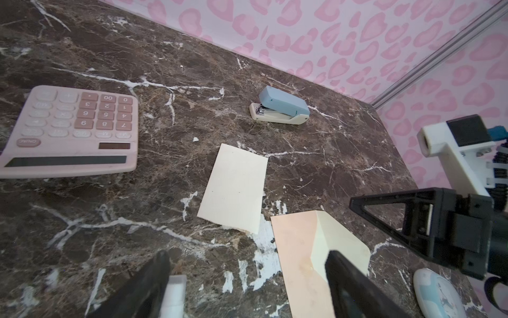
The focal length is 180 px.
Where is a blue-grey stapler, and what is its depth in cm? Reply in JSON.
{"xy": [284, 108], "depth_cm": 39.8}
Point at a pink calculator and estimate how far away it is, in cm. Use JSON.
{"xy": [75, 134], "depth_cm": 21.9}
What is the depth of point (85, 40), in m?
0.312
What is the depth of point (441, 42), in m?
0.588
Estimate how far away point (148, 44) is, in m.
0.372
